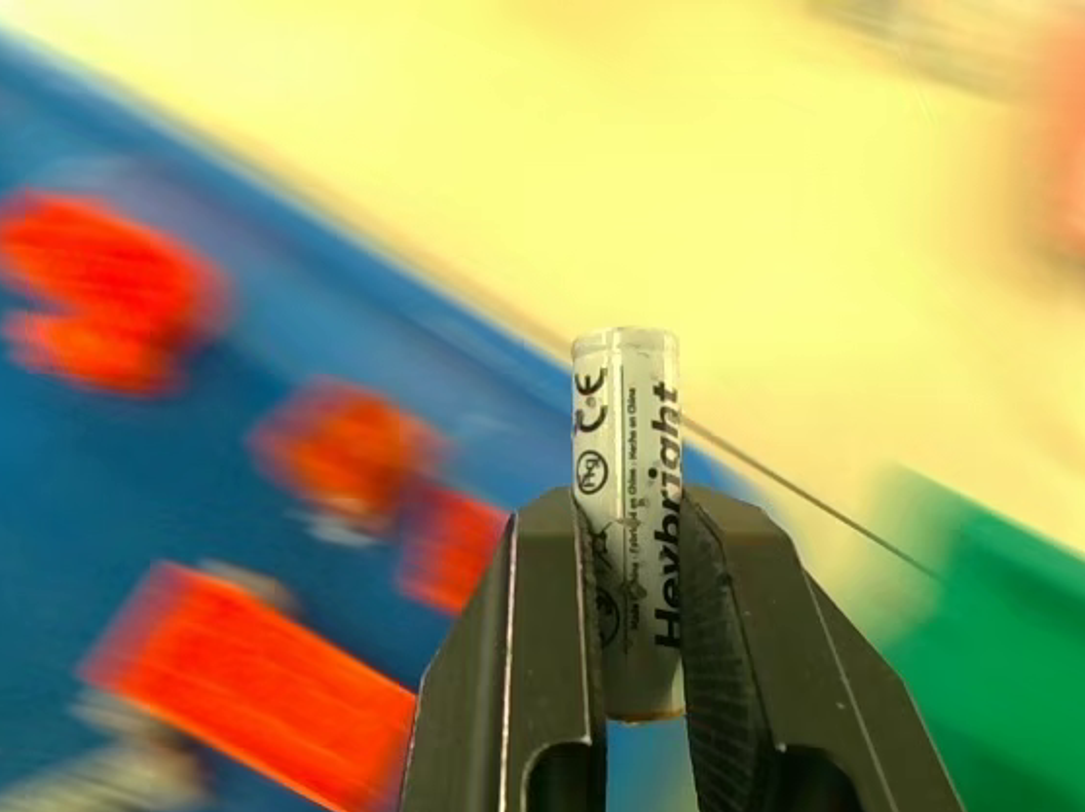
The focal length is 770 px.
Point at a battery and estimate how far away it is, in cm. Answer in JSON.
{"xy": [624, 518], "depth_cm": 9.0}
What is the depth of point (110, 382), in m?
0.209
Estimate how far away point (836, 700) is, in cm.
6.1
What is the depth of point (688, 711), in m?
0.079
